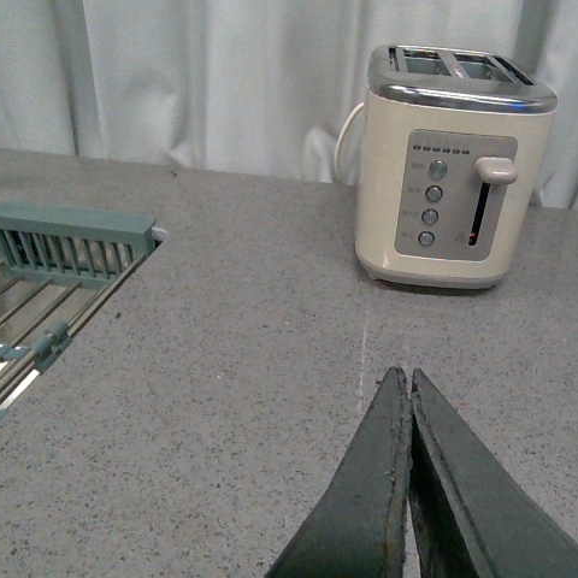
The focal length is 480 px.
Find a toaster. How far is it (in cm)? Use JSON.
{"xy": [456, 119], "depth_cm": 35.8}
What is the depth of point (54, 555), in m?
0.241
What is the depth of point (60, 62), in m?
0.639
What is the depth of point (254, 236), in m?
0.537
